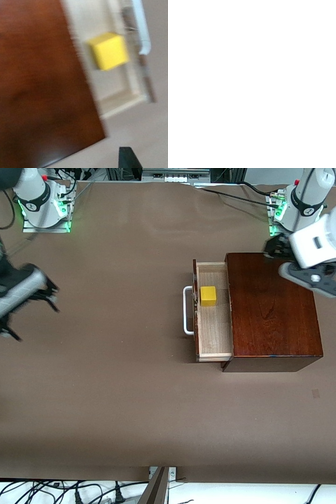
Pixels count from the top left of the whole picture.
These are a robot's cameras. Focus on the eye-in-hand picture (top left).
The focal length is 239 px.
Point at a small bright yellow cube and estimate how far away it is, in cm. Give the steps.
Location: (109, 51)
Endpoints: (103, 34), (116, 66)
Span in pixels = √((116 - 103)² + (66 - 34)²) = 35 px
True span ≈ 6.3 cm
Distance from the camera = focal length × true span / span in pixels = 239 × 6.3 / 35 = 43.0 cm
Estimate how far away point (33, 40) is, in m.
0.325
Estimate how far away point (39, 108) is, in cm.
35.7
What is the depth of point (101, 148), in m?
0.676
